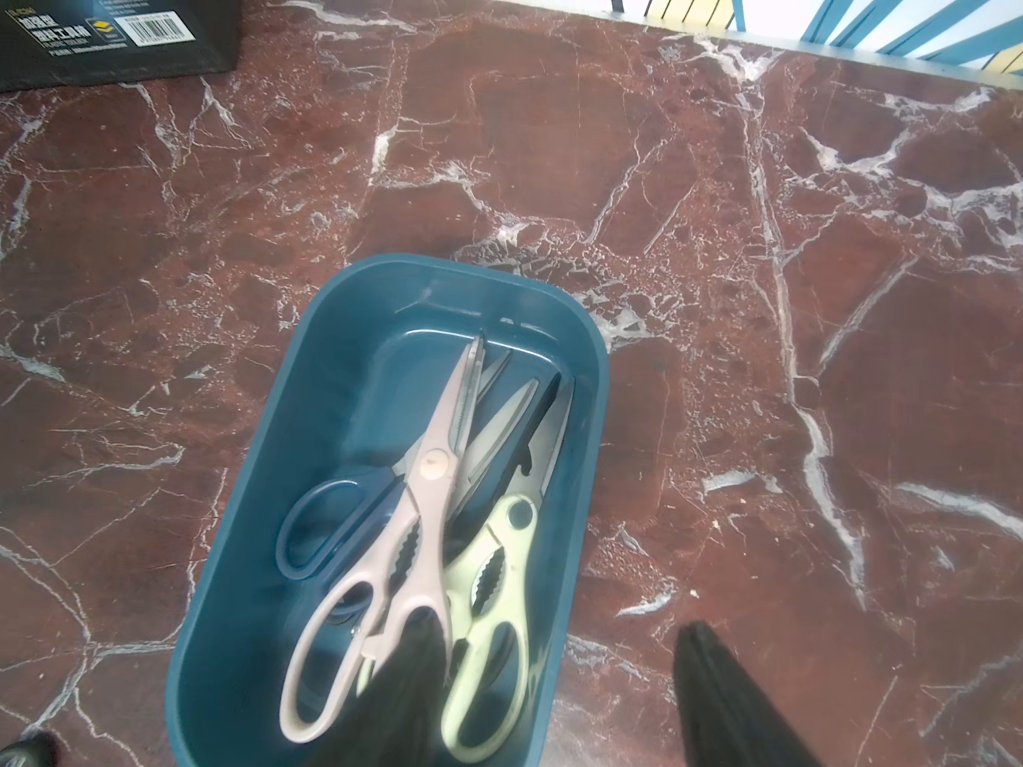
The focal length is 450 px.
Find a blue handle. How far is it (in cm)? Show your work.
Pixel: (372, 483)
Edge pixels: (307, 491), (362, 549)
Span in pixels = √((362 − 307)² + (549 − 491)²) = 80 px
Actual span ≈ 4.4 cm
Distance from the camera = focal length × actual span / span in pixels = 450 × 4.4 / 80 = 24.8 cm
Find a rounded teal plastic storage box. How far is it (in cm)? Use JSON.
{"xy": [390, 320], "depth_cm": 28.4}
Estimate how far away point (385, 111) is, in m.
0.352
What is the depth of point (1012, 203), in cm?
33.5
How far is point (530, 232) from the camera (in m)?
0.325
